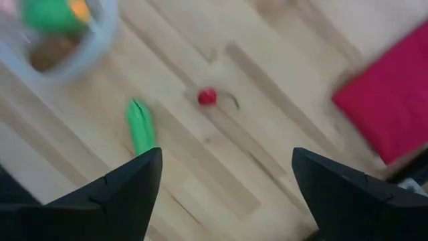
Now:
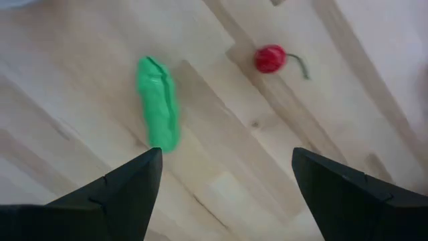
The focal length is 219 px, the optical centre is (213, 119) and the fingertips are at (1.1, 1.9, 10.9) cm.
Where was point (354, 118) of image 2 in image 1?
[281, 134]
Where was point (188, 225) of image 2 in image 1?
[170, 221]
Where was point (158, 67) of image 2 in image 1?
[139, 106]
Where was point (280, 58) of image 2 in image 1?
[213, 94]
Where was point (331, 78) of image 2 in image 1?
[257, 107]
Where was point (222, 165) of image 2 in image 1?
[189, 171]
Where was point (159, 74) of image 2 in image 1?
[139, 110]
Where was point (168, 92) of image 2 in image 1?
[145, 121]
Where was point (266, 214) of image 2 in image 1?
[227, 212]
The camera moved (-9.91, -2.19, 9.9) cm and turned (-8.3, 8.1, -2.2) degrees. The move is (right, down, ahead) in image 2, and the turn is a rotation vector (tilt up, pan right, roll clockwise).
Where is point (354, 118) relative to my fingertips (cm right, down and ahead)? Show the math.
In image 1: (281, 134)
Lens distortion: small
With the camera's turn undone = (281, 134) rotated by (8.3, -8.1, 2.2) degrees = (248, 104)
Parallax in x = 248 − 354 = -106 px
Pixels from centre = 248 − 213 = 35 px
Depth = (focal length × move right − pixels from centre × move ahead) / parallax = (219 × (-9.91) − 35 × 9.9) / (-106) = (-2170.29 − 346.5) / (-106) = -2516.79 / (-106) = 23.7 cm
Right of the camera ≈ 15.5 cm
Down from the camera ≈ -0.1 cm
From the fingertips = (right, down, depth) − fingertips = (15.5, -0.1, 23.7) − (1.1, 1.9, 10.9) = (14.4, -2.0, 12.8) cm
Would the fingertips close on that exact spot? no
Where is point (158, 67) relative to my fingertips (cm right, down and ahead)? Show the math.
In image 1: (139, 106)
Lens distortion: small
With the camera's turn undone = (139, 106) rotated by (8.3, -8.1, 2.2) degrees = (102, 68)
Parallax in x = 102 − 158 = -56 px
Pixels from centre = 102 − 213 = -111 px
Depth = (focal length × move right − pixels from centre × move ahead) / parallax = (219 × (-9.91) − (-111) × 9.9) / (-56) = (-2170.29 − (-1098.9)) / (-56) = -1071.39 / (-56) = 19.1 cm
Right of the camera = (x − centre x) × depth / focal length = (158 − 213) × 19.1 / 219 = -4.8 cm
Down from the camera = (y − centre y) × depth / focal length = (67 − 119) × 19.1 / 219 = -4.5 cm
From the fingertips = (right, down, depth) − fingertips = (-4.8, -4.5, 19.1) − (1.1, 1.9, 10.9) = (-5.9, -6.4, 8.2) cm
Would the fingertips close on that exact spot? no
